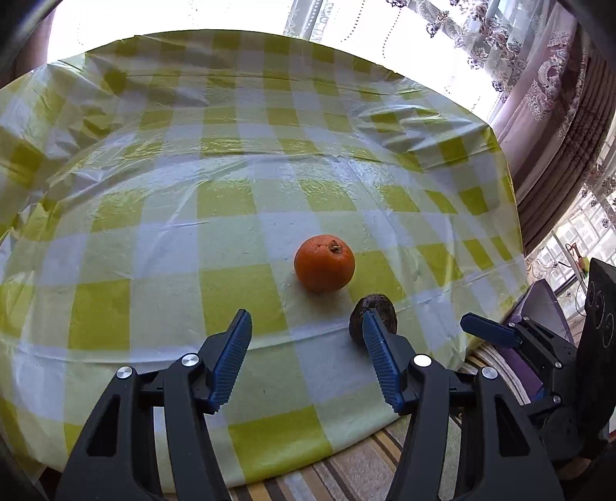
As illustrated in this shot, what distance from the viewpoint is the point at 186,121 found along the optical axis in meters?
0.30

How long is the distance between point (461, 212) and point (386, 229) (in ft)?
0.71

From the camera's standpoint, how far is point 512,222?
0.35 metres

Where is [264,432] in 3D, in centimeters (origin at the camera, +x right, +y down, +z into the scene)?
(-2.7, 10.6, 11.3)

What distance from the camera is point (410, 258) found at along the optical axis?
9.46 inches

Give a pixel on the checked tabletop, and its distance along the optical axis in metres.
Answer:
(153,200), 0.192 metres

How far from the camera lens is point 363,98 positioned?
455 millimetres

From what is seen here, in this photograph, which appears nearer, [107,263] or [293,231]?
[107,263]

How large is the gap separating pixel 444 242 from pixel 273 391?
273mm

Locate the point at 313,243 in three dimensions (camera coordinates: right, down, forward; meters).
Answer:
(0.003, -0.009, 0.168)

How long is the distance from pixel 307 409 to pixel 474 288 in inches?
9.67

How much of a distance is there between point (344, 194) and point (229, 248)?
0.16m

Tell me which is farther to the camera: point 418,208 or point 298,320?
point 418,208

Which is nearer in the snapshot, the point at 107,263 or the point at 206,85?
the point at 107,263

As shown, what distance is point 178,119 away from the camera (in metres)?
0.30

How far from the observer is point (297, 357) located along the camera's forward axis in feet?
0.49

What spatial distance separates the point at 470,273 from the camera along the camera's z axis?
26.0 centimetres

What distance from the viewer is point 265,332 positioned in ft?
0.51
